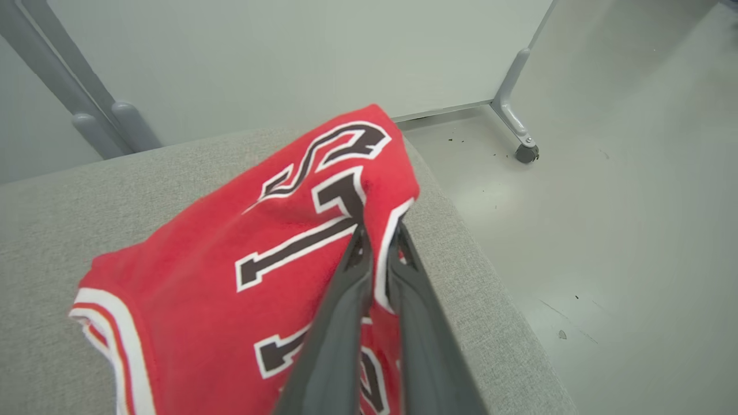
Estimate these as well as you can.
Question: The spot at (153, 143) is how far from the camera?
[1] 21.3in
[2] 5.6in
[3] 10.9in
[4] 41.5in
Answer: [1]

Question: How far away does the spot at (462, 30) sit from the point where this was shot?
[1] 9.1in
[2] 24.3in
[3] 14.9in
[4] 39.9in
Answer: [2]

Question: Does the camera see the spot at (621, 125) from a shorter distance than the spot at (420, 42)?
[1] Yes
[2] No
Answer: [2]

Question: What's the range from the camera to the spot at (624, 105)?
[1] 42.3in
[2] 82.6in
Answer: [1]

Question: depth of the spot at (183, 47)
[1] 80.5in
[2] 16.9in
[3] 36.9in
Answer: [2]

Question: How far off is the spot at (447, 46) from whoever took this picture?
[1] 50.8in
[2] 103.1in
[3] 25.1in
[4] 209.3in
Answer: [3]

